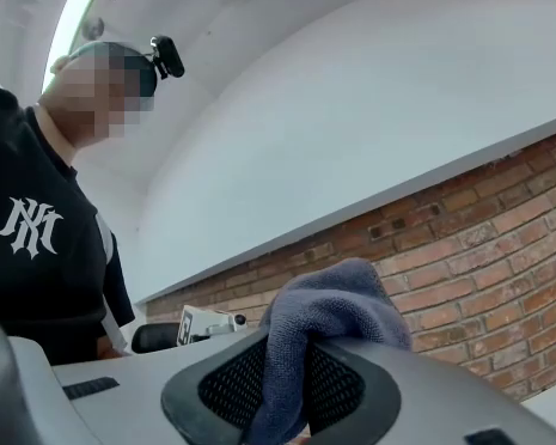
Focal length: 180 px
1. Tell me the distance from the viewpoint to the spot at pixel [133, 128]. Answer in inches.
64.2
2. Check if the spot at pixel [344, 243] is closer to camera than the spot at pixel [403, 325]. (Y/N)
N.
3. How far is the spot at pixel [267, 360] from me, looking through this camera? Answer in inches.
3.2
4. What depth does the camera see the spot at pixel [232, 182] at? Answer in inches.
33.7
